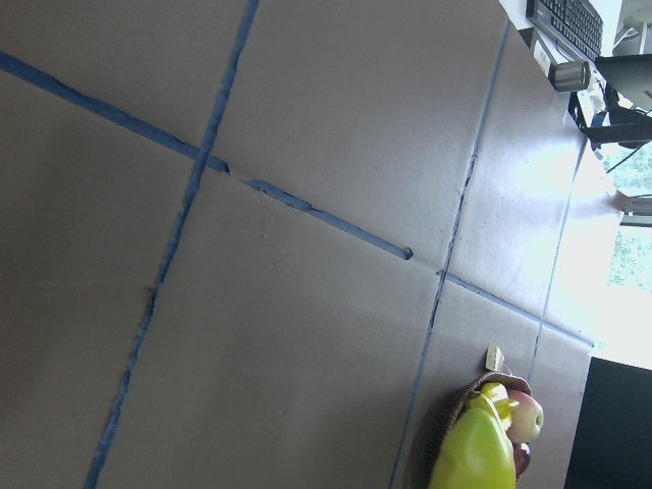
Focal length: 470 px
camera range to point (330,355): 50.1 centimetres
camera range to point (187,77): 35.5 centimetres
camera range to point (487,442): 62.3 centimetres
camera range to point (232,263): 40.0 centimetres
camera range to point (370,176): 51.6 centimetres
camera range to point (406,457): 62.9 centimetres
